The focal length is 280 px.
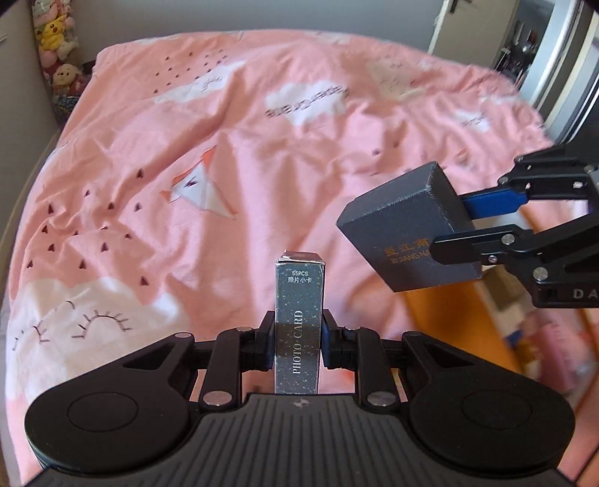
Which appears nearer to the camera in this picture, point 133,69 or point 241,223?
point 241,223

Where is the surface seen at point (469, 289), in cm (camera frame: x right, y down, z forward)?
(15.8, 3.7, 22.7)

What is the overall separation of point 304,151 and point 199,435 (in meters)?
0.438

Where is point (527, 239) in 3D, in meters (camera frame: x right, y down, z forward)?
(0.108, -0.005, 0.101)

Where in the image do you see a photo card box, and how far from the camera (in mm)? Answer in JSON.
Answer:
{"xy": [298, 321], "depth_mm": 135}

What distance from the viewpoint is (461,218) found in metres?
0.147

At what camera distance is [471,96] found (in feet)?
2.588

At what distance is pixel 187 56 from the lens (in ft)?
2.008

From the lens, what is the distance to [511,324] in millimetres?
329

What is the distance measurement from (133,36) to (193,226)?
5.610 ft

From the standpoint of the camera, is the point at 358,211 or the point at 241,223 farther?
the point at 241,223

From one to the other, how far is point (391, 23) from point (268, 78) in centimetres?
165.2

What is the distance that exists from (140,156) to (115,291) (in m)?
0.232

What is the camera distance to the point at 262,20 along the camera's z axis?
1.276 m

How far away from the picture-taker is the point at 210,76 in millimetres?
535

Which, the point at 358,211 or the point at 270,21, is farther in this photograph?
the point at 270,21

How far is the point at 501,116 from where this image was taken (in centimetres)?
68.5

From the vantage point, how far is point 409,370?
0.271 ft

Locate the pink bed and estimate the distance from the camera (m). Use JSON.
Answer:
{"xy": [262, 150], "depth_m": 0.406}
